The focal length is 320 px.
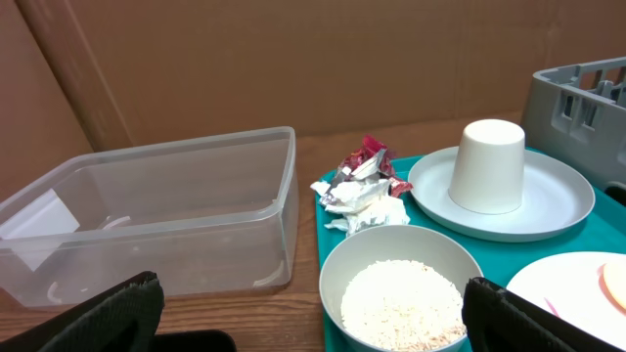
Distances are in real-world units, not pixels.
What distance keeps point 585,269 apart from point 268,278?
0.890ft

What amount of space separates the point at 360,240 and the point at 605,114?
0.964 feet

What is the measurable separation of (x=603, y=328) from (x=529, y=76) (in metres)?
0.465

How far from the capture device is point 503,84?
0.562m

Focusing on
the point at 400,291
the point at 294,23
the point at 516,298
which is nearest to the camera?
the point at 516,298

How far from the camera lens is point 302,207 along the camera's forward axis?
1.380 feet

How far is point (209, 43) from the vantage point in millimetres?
559

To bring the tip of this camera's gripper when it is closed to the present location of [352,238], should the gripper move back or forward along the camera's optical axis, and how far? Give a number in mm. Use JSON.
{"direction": "forward", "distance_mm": 190}

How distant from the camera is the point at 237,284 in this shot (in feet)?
1.006

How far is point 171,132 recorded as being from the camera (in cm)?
65.2

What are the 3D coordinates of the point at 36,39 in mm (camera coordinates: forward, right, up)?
(582, -514, 254)

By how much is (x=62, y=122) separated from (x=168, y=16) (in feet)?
1.040

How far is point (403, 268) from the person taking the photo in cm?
28.6

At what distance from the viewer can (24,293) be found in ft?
1.055

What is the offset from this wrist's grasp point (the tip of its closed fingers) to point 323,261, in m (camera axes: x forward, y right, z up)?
(0.220, 0.010, -0.050)

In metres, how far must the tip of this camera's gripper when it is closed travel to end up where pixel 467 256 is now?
0.198

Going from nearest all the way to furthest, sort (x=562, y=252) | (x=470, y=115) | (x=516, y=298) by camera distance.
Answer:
(x=516, y=298)
(x=562, y=252)
(x=470, y=115)

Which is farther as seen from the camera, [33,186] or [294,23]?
[294,23]

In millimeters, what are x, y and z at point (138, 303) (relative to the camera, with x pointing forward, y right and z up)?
(83, -46, -33)

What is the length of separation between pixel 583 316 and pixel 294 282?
0.770ft

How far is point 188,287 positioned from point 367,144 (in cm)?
23.9

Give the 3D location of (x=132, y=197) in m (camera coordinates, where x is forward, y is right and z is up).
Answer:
(0.453, -0.261, -0.029)

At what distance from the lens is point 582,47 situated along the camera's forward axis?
524 mm

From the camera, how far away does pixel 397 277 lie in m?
0.281

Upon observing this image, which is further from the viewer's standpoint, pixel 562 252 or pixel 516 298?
pixel 562 252

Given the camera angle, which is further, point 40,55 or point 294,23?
point 40,55

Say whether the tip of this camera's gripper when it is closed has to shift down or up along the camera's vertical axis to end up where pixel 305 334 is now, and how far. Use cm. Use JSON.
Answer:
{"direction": "down", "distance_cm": 9.8}
